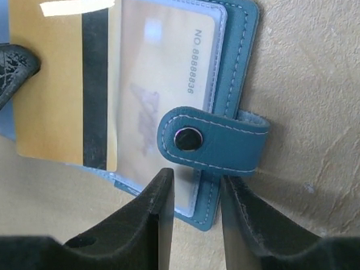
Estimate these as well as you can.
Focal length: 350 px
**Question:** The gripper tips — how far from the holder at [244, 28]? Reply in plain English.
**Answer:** The distance from the fingertips to the holder at [244, 28] is 63 mm.

